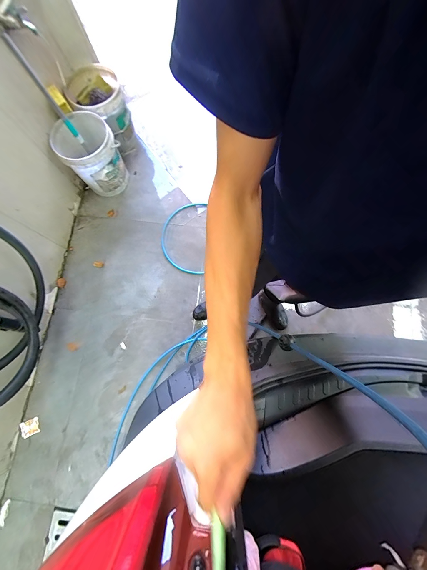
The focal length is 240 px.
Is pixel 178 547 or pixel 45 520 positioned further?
pixel 45 520

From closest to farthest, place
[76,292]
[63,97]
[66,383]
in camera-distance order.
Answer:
1. [63,97]
2. [66,383]
3. [76,292]

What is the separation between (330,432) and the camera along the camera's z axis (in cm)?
56.7

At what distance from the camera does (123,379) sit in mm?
1285

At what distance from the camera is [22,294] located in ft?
3.962

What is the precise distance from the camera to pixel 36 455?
1228mm

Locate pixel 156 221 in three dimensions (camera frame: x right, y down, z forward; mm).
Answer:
(-372, -412, 1529)

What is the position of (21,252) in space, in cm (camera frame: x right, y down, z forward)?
(-91.1, -15.5, 111.7)

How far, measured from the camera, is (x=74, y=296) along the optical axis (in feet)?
4.561

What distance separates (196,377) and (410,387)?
586 mm

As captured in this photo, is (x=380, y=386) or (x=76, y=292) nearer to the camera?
(x=380, y=386)

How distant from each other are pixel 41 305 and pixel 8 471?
32.80 inches

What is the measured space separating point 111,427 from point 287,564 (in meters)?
1.056

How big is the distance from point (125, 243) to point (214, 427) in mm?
1397

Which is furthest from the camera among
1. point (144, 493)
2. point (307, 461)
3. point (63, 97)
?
point (63, 97)

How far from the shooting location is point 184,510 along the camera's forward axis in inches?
10.93

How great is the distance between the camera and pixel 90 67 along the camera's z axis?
4.112ft

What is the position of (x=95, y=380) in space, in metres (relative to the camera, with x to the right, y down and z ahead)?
(-0.644, 0.523, 1.289)

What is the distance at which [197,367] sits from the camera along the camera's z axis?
674mm

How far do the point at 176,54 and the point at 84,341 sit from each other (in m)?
1.413

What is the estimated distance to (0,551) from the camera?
3.605 ft

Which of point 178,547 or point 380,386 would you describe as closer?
point 178,547

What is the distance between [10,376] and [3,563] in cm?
87.7
